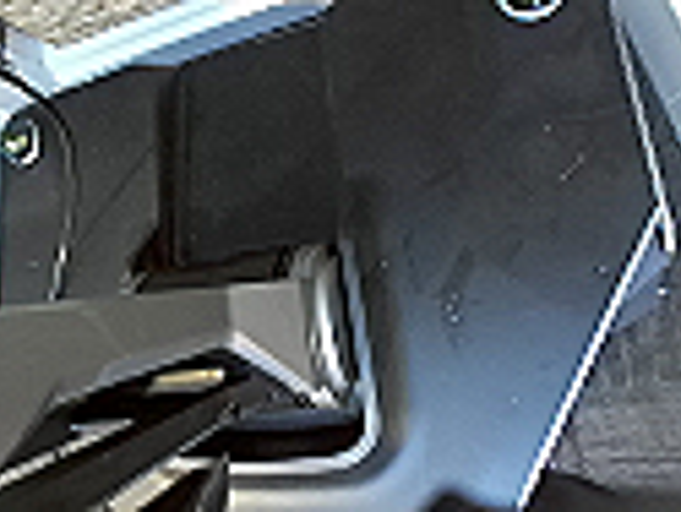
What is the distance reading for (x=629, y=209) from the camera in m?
0.36

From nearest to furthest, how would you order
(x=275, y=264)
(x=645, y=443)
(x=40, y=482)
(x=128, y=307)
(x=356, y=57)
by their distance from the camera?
1. (x=40, y=482)
2. (x=128, y=307)
3. (x=275, y=264)
4. (x=356, y=57)
5. (x=645, y=443)

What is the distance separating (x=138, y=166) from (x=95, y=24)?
36.4 cm

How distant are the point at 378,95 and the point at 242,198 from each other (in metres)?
0.16

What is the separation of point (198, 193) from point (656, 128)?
0.55m

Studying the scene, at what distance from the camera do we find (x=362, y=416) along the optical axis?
408 millimetres

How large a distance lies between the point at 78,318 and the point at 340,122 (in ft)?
1.05

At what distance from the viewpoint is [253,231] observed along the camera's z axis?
0.46 m

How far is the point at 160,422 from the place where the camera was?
0.19 m

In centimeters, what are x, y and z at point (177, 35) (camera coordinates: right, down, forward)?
(-24.8, -33.5, 70.3)

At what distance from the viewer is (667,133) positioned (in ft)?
2.00

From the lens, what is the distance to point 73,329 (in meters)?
0.15

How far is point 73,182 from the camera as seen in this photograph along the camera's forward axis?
1.614ft

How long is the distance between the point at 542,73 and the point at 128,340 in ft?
1.21

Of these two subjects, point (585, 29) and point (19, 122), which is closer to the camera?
point (585, 29)

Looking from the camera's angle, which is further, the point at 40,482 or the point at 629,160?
the point at 629,160

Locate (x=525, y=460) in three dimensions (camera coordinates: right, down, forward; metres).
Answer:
(0.133, 0.148, 0.355)

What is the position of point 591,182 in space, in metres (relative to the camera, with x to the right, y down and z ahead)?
(0.185, -0.055, 0.372)

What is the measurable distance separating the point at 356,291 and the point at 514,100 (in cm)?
19.8

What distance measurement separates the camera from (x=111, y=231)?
1.549 ft

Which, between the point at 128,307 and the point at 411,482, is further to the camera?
the point at 411,482

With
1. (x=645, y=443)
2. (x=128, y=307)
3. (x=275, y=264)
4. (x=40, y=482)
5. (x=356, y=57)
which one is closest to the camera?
(x=40, y=482)

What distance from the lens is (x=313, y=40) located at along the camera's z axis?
0.49 metres
